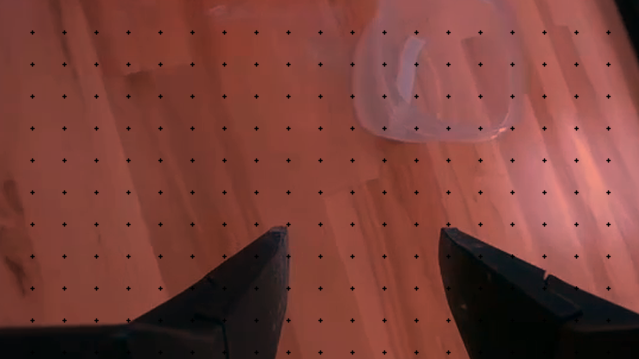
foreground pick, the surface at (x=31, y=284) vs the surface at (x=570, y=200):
The surface at (x=31, y=284).
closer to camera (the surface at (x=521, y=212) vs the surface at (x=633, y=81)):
The surface at (x=521, y=212).
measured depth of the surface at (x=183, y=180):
19.2 cm.
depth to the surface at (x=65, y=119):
18.1 cm.
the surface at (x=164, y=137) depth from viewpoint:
19.3 cm.
